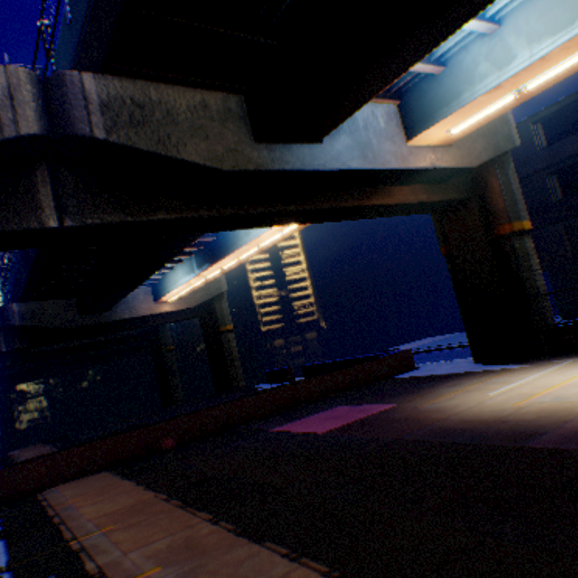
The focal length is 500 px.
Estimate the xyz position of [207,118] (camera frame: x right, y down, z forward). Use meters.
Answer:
(-1.93, -4.01, 11.71)

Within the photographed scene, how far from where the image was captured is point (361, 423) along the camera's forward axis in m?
13.6

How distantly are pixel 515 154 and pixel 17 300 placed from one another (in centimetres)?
3249

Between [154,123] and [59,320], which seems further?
[59,320]

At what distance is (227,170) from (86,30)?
167 inches

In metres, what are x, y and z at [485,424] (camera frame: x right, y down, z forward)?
(4.09, 2.84, 10.44)

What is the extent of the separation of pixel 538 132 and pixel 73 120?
2652 cm

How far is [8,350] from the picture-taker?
107ft

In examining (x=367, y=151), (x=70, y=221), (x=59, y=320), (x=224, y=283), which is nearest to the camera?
(x=70, y=221)

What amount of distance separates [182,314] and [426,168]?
27.6 meters

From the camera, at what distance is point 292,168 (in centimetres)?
1274

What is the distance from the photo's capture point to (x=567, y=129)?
89.0 feet

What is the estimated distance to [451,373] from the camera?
19.0 m

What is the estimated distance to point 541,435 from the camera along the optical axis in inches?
348

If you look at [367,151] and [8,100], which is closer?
[8,100]

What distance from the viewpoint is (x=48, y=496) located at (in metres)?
13.5

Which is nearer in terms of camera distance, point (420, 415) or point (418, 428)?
point (418, 428)

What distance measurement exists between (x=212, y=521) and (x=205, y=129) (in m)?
8.35

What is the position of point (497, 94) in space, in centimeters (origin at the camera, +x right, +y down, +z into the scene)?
(549, -512, 1324)

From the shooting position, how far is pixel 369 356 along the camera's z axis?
25733mm

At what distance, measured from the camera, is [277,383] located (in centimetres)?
3376

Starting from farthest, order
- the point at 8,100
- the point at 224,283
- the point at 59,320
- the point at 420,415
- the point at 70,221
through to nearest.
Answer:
the point at 224,283, the point at 59,320, the point at 420,415, the point at 70,221, the point at 8,100

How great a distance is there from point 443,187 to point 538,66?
617 cm
